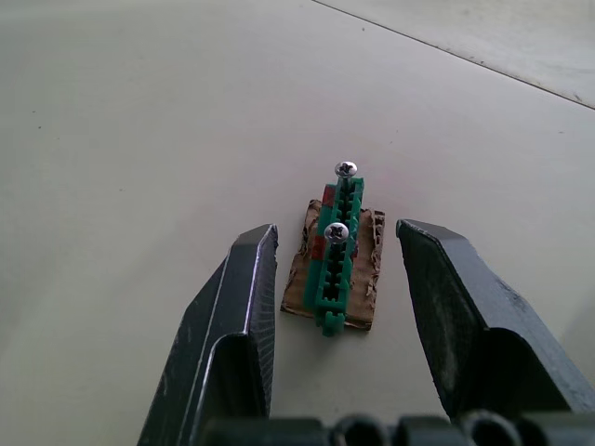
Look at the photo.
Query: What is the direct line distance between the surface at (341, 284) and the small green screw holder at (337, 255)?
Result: 0.9 centimeters
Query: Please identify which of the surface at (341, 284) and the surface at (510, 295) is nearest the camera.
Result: the surface at (510, 295)
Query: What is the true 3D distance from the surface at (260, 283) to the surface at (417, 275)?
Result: 4.1 centimeters
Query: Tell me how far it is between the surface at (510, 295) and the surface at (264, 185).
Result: 8.5 centimeters
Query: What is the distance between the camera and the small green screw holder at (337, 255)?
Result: 10.1 centimeters
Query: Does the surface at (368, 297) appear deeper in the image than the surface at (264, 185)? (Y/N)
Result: N
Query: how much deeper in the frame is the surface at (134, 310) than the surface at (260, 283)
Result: 3.0 centimeters
